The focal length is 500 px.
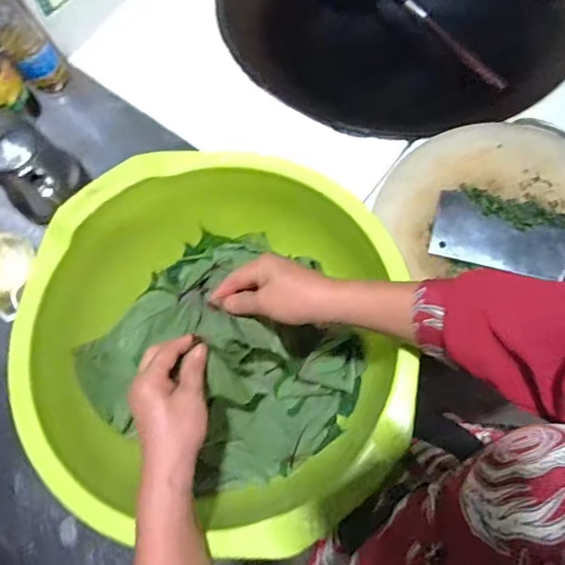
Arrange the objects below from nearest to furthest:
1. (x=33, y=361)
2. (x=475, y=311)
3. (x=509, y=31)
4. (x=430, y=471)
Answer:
(x=475, y=311)
(x=430, y=471)
(x=33, y=361)
(x=509, y=31)

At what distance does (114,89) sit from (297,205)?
0.47 meters

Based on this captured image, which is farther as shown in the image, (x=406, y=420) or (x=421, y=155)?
(x=421, y=155)

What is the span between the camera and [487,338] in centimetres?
36.9

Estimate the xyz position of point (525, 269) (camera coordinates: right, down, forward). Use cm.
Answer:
(32.3, -1.8, 64.0)

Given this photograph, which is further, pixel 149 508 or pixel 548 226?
pixel 548 226

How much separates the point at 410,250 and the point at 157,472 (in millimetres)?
429

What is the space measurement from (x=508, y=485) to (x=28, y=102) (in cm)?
87.8

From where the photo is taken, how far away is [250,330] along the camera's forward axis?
1.693 ft

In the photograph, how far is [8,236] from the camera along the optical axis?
0.68 metres

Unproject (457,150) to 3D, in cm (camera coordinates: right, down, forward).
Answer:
(25.8, -19.4, 71.5)

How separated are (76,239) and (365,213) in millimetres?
301

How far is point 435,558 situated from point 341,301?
231 mm

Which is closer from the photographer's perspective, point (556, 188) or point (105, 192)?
point (105, 192)

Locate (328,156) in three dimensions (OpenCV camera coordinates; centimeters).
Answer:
(7.5, -19.6, 77.3)

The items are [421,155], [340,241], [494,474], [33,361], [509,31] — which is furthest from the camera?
[509,31]

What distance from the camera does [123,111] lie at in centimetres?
85.5

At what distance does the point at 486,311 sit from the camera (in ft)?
1.20

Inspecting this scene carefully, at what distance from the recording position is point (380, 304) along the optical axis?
0.43 metres

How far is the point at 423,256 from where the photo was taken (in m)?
0.67

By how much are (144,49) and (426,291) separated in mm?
721

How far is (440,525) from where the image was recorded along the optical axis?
272 millimetres

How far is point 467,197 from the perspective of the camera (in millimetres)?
663
